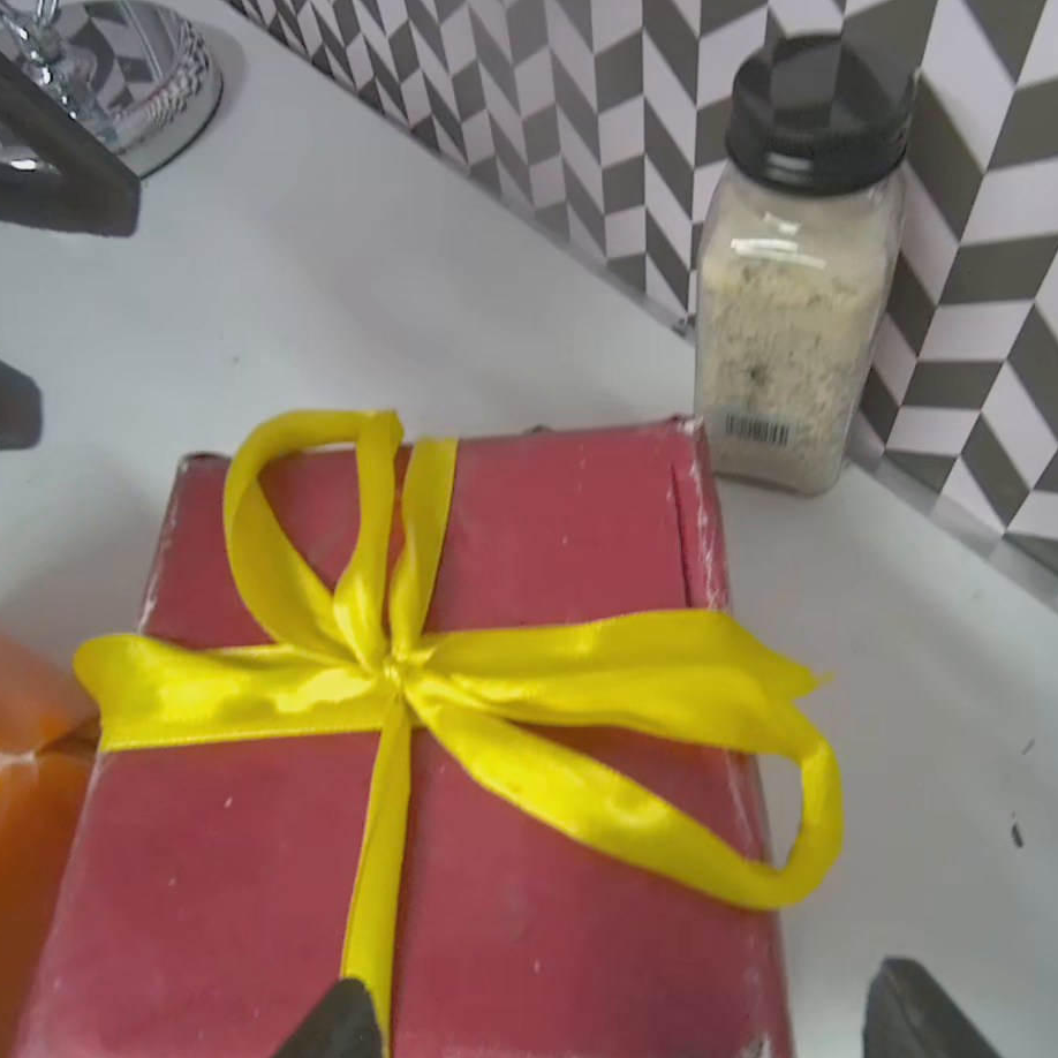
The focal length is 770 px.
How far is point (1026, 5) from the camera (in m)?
0.187
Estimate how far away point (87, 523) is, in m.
0.290
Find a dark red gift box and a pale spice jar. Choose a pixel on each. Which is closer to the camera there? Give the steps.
Dark red gift box: pixel (237, 838), depth ≈ 14.7 cm
Pale spice jar: pixel (807, 209), depth ≈ 21.1 cm
Comparison: 14.7 < 21.1
Closer: dark red gift box
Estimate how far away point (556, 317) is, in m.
0.340
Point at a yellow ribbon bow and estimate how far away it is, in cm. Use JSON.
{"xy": [675, 674], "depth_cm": 15.9}
